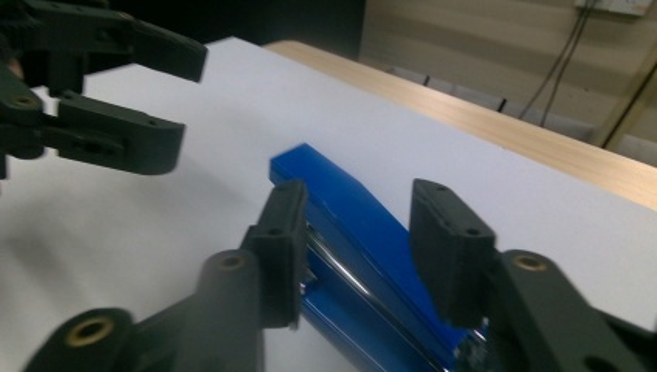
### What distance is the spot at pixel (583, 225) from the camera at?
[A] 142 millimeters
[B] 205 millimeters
B

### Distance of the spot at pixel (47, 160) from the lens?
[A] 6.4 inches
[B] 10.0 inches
B

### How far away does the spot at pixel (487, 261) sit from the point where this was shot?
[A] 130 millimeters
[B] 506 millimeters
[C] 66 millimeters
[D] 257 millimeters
C

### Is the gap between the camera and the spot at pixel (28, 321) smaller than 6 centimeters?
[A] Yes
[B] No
B

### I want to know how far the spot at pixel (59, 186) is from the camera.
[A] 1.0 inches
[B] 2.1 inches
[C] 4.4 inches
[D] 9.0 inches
D

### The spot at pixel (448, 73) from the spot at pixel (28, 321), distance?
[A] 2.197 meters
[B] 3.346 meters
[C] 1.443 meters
C

